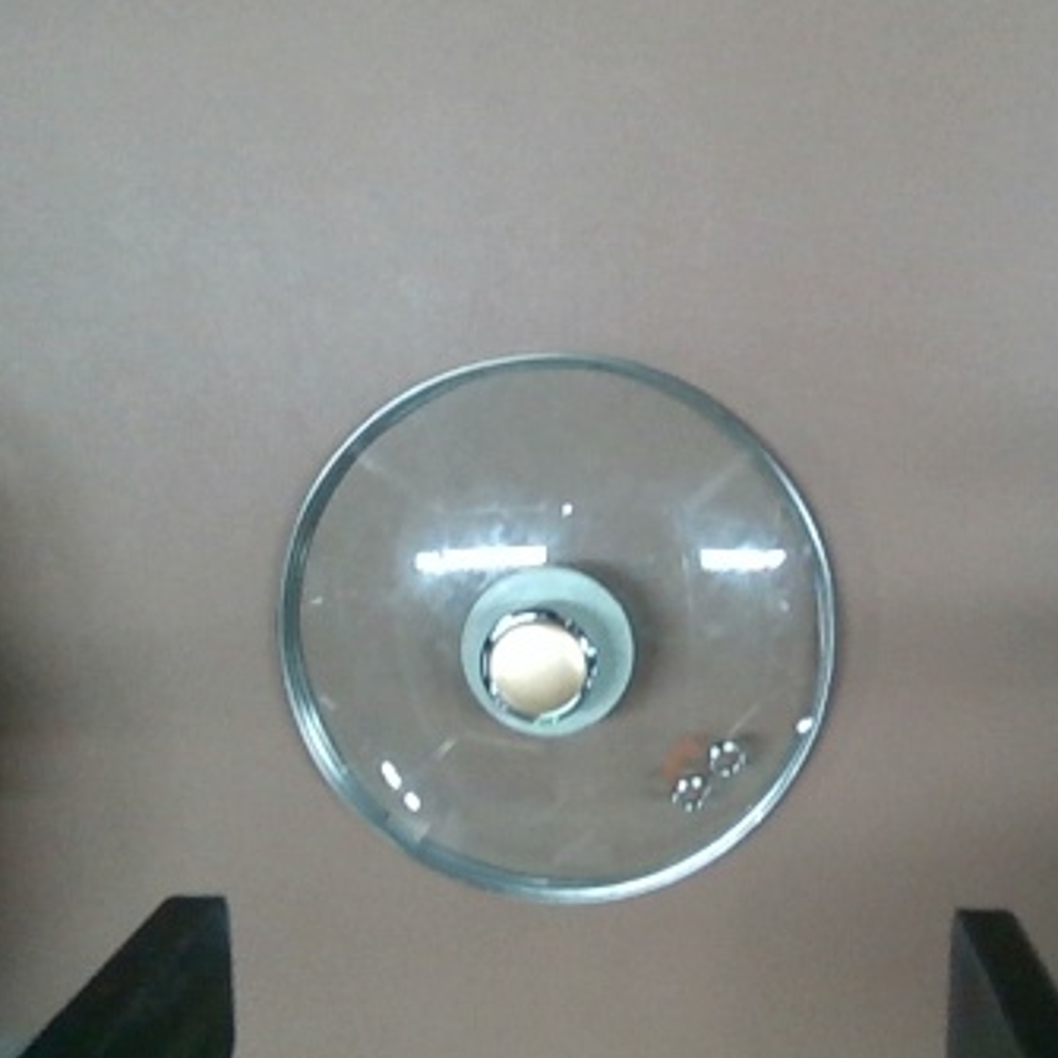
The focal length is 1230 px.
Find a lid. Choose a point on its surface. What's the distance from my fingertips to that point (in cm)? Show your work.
Where the fingertips would meet: pixel (593, 975), depth ≈ 16.4 cm
Lid: pixel (557, 636), depth ≈ 47.3 cm
Ahead = object depth - fingertip depth = 47.3 - 16.4 = 30.9 cm
Right of the fingertips ≈ -3.3 cm
Down from the fingertips ≈ -1.5 cm
Straight-line distance = √(ahead² + right² + down²) = √(30.9² + (-3.3)² + (-1.5)²) = 31.1 cm
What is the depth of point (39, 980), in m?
0.565
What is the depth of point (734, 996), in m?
0.550
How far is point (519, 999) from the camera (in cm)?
55.5
